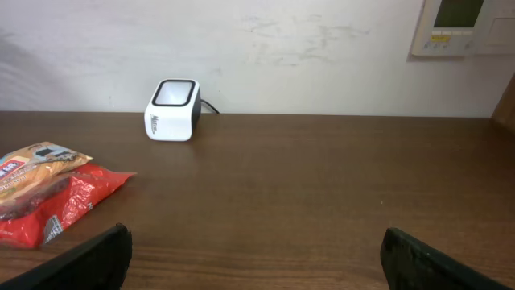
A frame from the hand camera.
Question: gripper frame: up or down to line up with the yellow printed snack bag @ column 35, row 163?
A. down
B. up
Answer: A

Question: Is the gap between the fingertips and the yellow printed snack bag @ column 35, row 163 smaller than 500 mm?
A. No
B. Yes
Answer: B

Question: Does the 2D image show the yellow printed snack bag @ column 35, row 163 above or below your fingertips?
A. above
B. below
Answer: A

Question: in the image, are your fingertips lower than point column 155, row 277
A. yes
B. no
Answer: B

